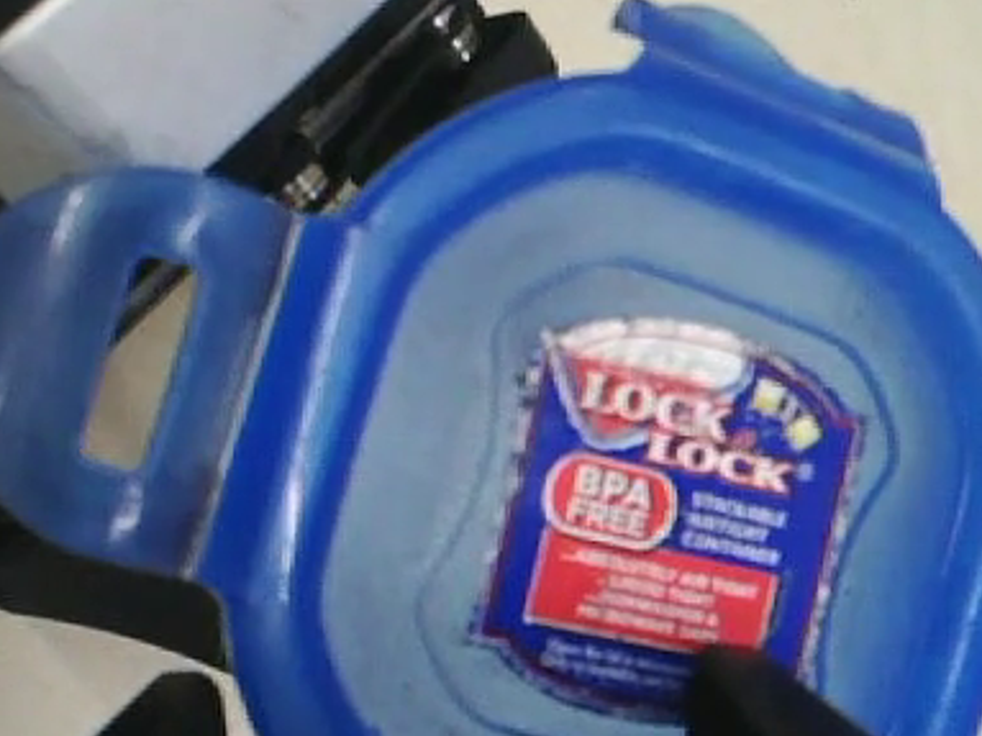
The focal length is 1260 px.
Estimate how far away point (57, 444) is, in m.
0.111
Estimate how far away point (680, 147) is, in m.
0.120
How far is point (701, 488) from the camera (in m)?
0.124
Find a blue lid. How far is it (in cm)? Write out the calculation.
Position in the image: (644, 380)
Endpoints: (241, 680), (936, 193)
Apparent span = sqrt((936 - 241)^2 + (680 - 193)^2) = 849 px
True span: about 8.4 cm
Distance = focal length * true span / apparent span = 1260 * 8.4 / 849 = 12.5 cm
